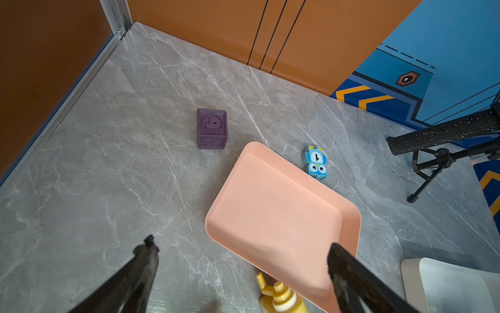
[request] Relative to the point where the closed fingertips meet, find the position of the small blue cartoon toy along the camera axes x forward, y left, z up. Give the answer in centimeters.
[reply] (30.5, -15.6, 4.6)
